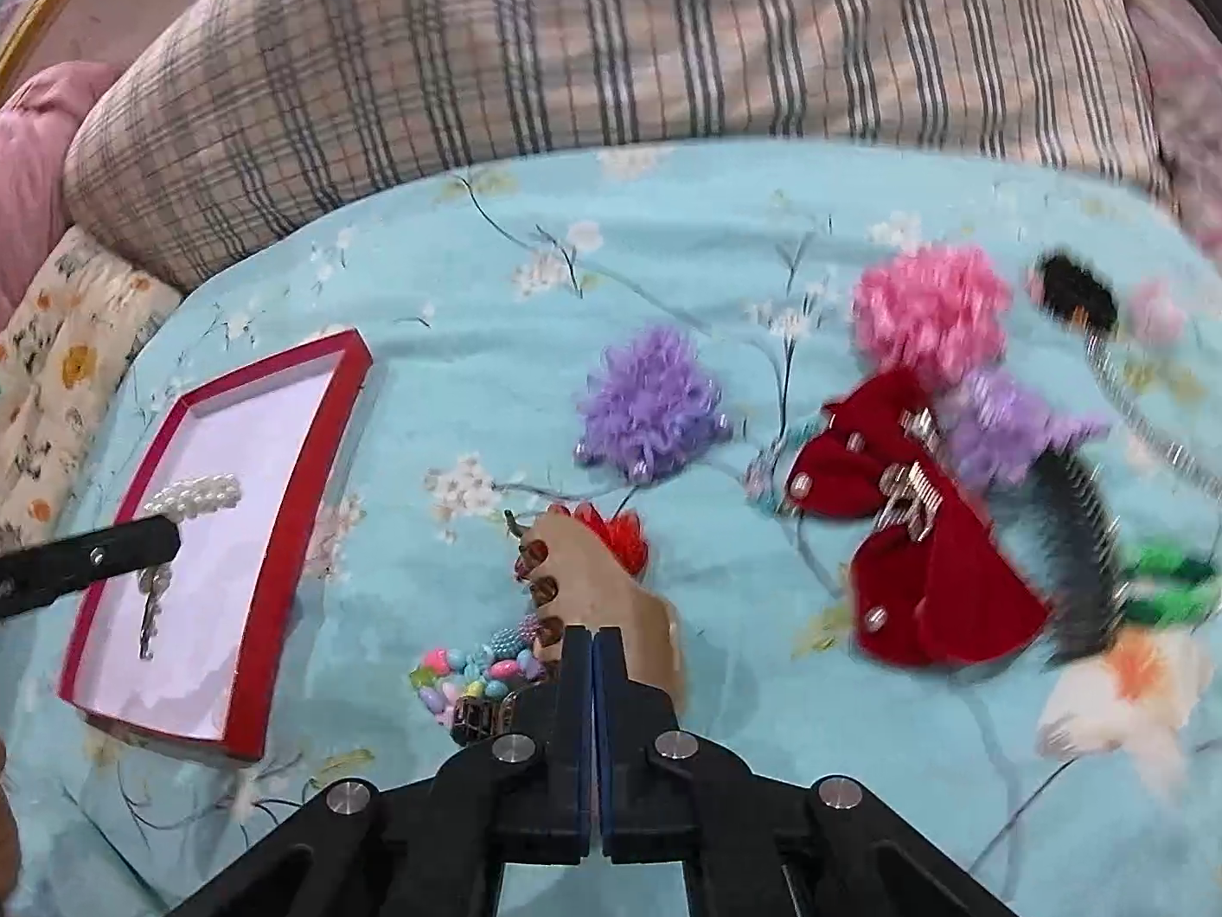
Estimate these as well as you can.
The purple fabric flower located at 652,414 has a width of 7.7 centimeters.
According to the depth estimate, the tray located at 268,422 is 35.0 centimeters from the camera.
